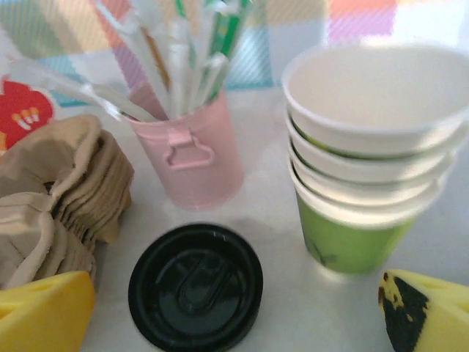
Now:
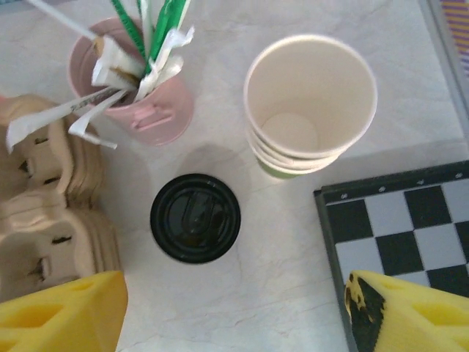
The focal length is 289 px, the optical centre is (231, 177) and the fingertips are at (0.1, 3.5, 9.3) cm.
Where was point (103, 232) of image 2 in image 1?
[74, 263]
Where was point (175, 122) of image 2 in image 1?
[214, 174]
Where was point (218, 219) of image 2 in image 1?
[228, 295]
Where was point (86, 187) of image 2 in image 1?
[88, 211]
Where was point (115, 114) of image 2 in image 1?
[149, 135]
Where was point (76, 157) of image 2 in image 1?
[94, 167]
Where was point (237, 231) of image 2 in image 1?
[251, 318]
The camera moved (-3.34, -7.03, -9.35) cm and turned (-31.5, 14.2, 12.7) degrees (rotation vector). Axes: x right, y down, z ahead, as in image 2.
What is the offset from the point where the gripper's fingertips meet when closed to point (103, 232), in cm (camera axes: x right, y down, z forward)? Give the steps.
In image 1: (74, 263)
Lens distortion: small
With the camera's turn undone = (74, 263) rotated by (31.5, -14.2, -12.7) degrees = (-16, 147)
Disparity in x = -16 - 103 = -119 px
Pixels from centre = -16 - 231 = -247 px
Depth = (focal length * move right - pixels from centre * move ahead) / disparity = (289 * (-3.34) - (-247) * (-9.35)) / (-119) = (-965.26 - 2309.45) / (-119) = -3274.71 / (-119) = 27.5 cm
Right of the camera = (x - centre x) * depth / focal length = (103 - 231) * 27.5 / 289 = -12.2 cm
Down from the camera = (y - centre y) * depth / focal length = (232 - 177) * 27.5 / 289 = 5.2 cm
Offset = (right, down, depth) - fingertips = (-12.2, 5.2, 27.5) - (0.1, 3.5, 9.3) = (-12.3, 1.7, 18.2) cm
Would the fingertips close on that exact spot? no
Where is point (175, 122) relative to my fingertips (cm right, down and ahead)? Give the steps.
In image 1: (214, 174)
Lens distortion: small
With the camera's turn undone = (214, 174) rotated by (31.5, -14.2, -12.7) degrees = (107, 6)
Disparity in y = 6 - 122 = -116 px
Pixels from centre = 6 - 177 = -171 px
Depth = (focal length * move down - pixels from centre * move ahead) / disparity = (289 * (-7.03) - (-171) * (-9.35)) / (-116) = (-2031.67 - 1598.85) / (-116) = -3630.52 / (-116) = 31.3 cm
Right of the camera = (x - centre x) * depth / focal length = (175 - 231) * 31.3 / 289 = -6.1 cm
Down from the camera = (y - centre y) * depth / focal length = (122 - 177) * 31.3 / 289 = -6.0 cm
Offset = (right, down, depth) - fingertips = (-6.1, -6.0, 31.3) - (0.1, 3.5, 9.3) = (-6.2, -9.5, 22.0) cm
Would the fingertips close on that exact spot? no
